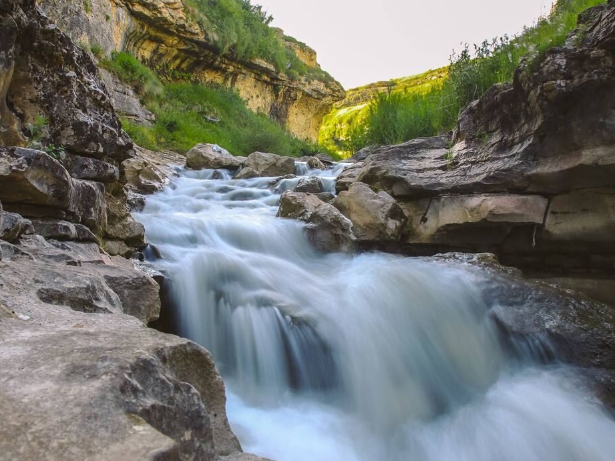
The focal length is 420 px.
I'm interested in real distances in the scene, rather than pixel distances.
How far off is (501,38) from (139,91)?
10.2 meters

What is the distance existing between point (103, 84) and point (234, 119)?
12.7 meters

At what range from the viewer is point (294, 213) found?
6.07 m

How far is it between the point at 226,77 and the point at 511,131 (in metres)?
15.0

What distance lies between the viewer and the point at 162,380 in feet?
3.92

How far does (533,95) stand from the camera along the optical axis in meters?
4.66

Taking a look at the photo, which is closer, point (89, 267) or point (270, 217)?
point (89, 267)

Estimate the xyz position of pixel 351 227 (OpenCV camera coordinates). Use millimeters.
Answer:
(591, -47, 5852)

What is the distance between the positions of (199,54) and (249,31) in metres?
3.23

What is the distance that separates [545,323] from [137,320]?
126 inches

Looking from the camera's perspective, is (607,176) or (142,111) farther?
(142,111)

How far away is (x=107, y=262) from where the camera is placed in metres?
2.90

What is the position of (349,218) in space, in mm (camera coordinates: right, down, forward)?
(587, -173, 6087)

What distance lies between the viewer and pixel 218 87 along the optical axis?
17.5 metres

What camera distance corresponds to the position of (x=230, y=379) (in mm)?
3222

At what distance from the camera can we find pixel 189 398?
1249 mm

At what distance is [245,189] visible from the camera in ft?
27.8

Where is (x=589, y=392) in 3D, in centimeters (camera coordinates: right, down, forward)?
(191, 111, 303)

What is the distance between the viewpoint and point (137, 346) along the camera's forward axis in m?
1.31

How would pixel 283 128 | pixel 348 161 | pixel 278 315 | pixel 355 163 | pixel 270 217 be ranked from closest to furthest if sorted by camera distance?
pixel 278 315 < pixel 270 217 < pixel 355 163 < pixel 348 161 < pixel 283 128

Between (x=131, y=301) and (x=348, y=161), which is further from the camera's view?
(x=348, y=161)

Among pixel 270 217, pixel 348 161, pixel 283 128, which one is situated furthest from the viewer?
pixel 283 128

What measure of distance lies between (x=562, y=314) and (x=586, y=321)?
0.54 feet
